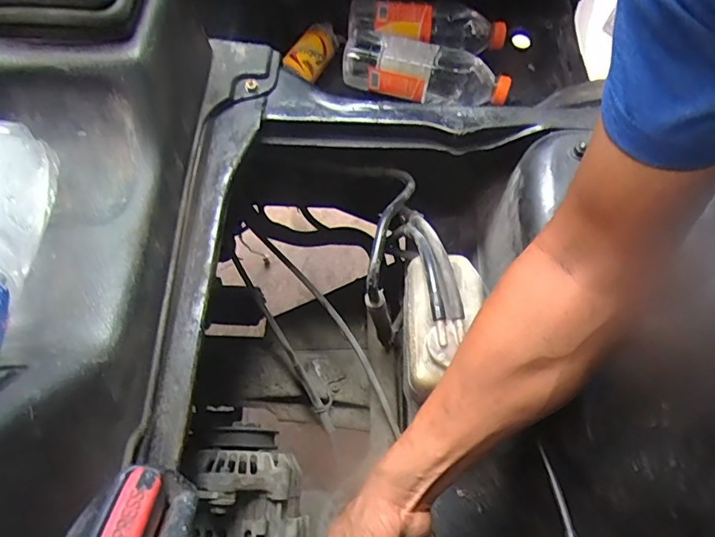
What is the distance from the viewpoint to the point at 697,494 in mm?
414

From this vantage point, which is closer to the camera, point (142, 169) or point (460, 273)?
point (142, 169)

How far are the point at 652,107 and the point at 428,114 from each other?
243 mm

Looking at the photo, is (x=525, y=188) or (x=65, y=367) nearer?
(x=65, y=367)

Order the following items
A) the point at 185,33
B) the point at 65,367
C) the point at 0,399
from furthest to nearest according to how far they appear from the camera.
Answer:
the point at 185,33, the point at 65,367, the point at 0,399

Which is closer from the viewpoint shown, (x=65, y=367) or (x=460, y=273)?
(x=65, y=367)

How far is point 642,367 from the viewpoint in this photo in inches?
16.78

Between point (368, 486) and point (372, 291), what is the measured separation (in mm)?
168

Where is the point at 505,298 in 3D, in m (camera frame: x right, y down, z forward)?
(0.113, 0.023, 0.388)

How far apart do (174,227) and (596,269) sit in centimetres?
31.3

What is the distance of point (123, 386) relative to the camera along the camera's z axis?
32.2 cm

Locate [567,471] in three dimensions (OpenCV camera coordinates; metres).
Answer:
(0.188, 0.182, 0.455)

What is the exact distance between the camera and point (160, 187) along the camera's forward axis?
38.0 centimetres

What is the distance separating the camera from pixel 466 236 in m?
0.637

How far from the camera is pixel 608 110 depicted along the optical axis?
29.2 cm

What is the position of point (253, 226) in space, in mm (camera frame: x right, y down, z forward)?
(-148, -60, 723)

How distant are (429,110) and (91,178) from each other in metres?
0.299

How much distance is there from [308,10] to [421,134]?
1.552ft

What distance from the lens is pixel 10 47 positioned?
0.355 metres

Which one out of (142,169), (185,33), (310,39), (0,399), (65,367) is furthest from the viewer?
(310,39)

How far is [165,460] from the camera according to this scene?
0.339 metres

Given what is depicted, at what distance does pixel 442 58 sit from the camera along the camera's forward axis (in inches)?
29.84

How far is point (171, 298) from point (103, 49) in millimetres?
181
